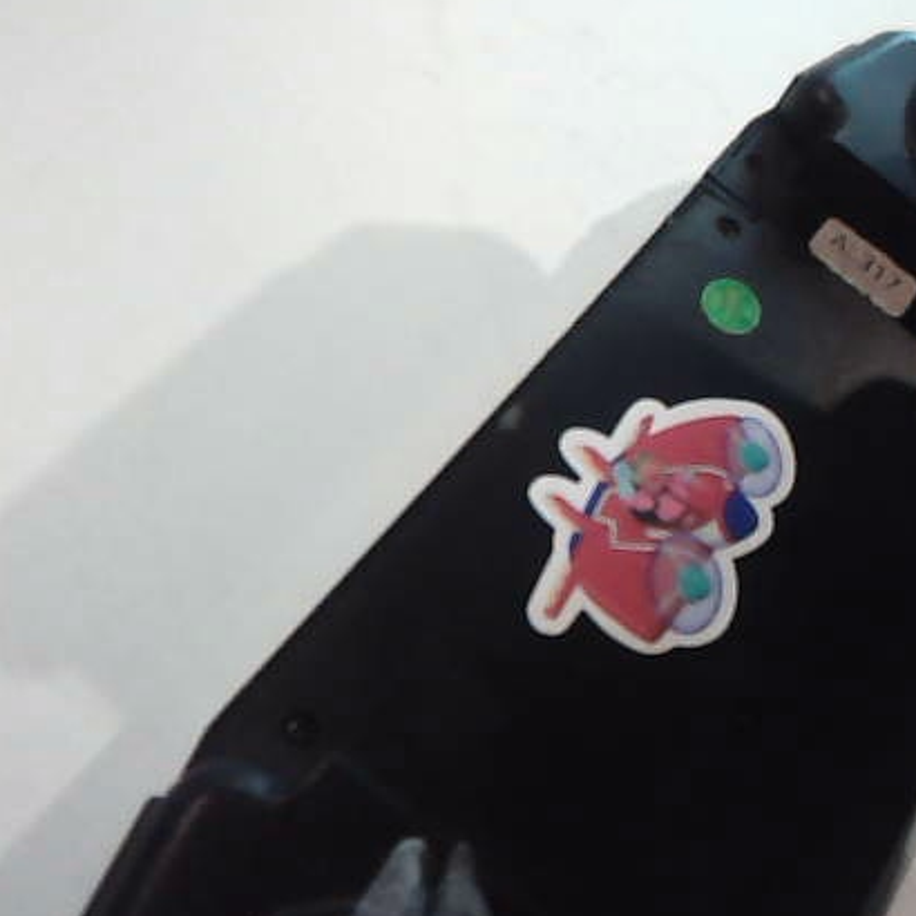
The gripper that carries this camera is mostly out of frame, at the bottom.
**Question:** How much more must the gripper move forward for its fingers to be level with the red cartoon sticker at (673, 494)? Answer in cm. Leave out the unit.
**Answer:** 6.0

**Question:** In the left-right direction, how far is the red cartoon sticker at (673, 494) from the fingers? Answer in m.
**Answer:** right 0.029

